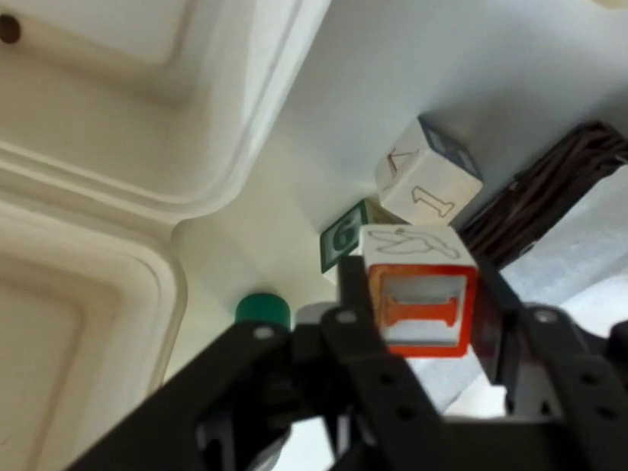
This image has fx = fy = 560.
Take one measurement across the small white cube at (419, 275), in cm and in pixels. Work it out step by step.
Real size ≈ 4.0 cm
Opposite edges: (419, 227), (419, 357)
Size in pixels = 357 - 227 = 130 px
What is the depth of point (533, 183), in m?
0.228
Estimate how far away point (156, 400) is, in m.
0.098
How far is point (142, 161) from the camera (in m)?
0.205
